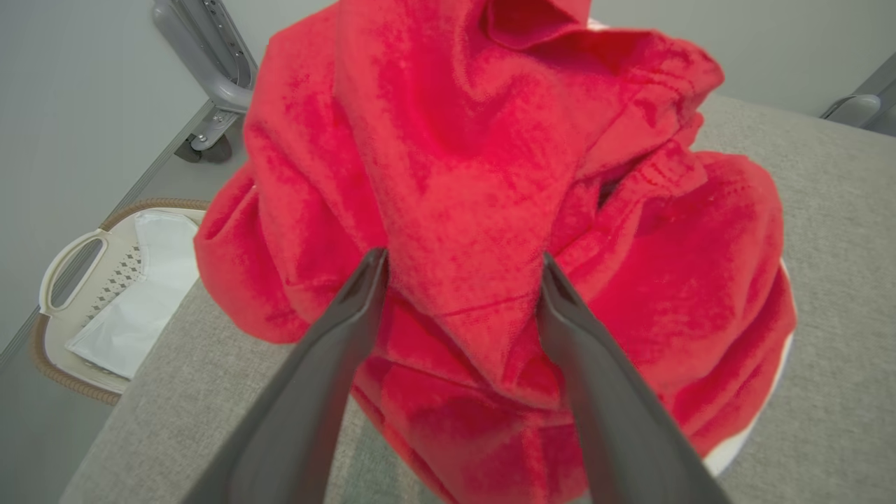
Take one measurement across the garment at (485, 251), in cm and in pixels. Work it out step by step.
Actual size ≈ 19.8 cm
Edge pixels: (195, 251), (782, 251)
Apparent size = 782 - 195 = 587 px
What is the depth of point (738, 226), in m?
0.111
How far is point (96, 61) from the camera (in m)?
0.455
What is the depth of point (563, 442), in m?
0.091
